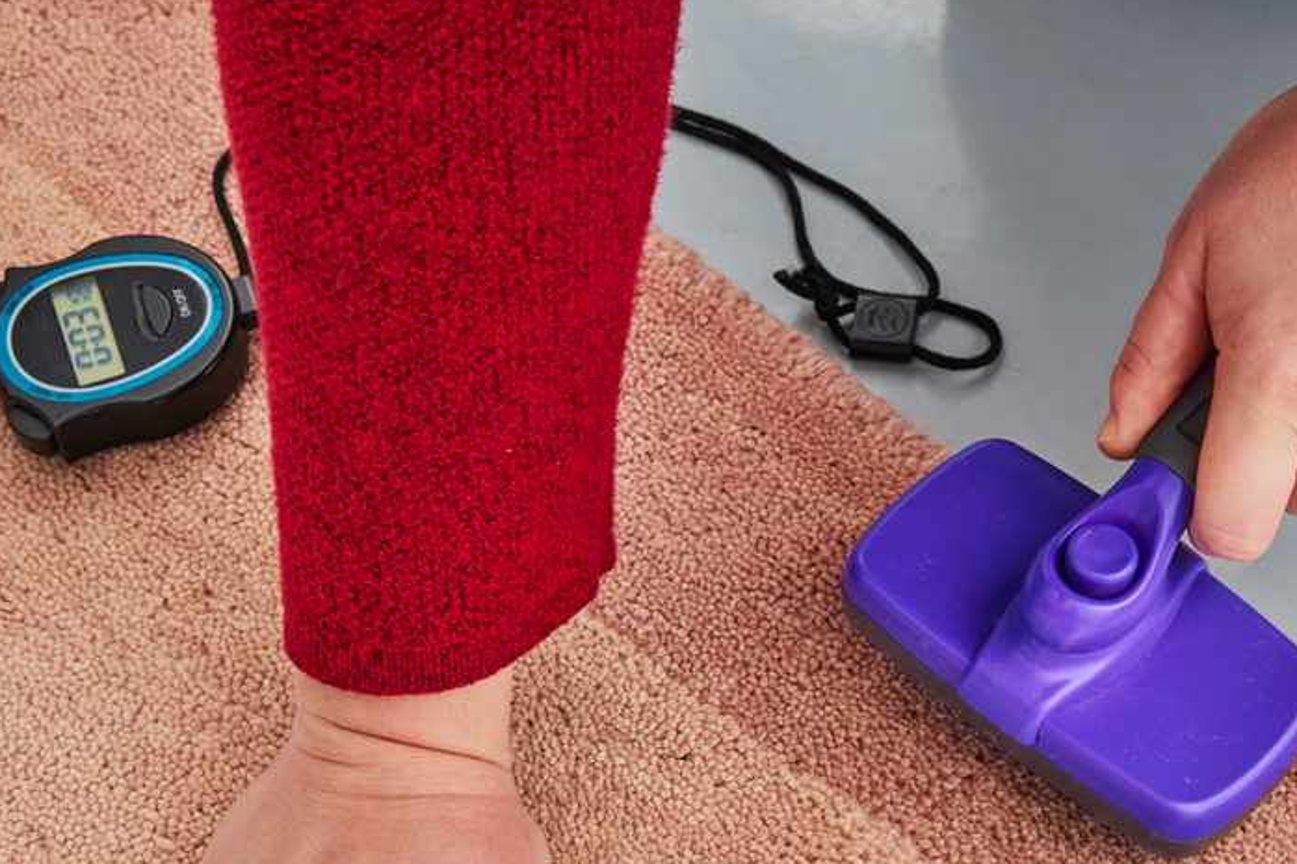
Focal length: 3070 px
Does the purple handheld brush measure less than 7cm from side to side?
=> No
Report the depth value at the purple handheld brush.
=> Approximately 70.2cm
From the camera, how far is the digital stopwatch?
=> Approximately 76.6cm
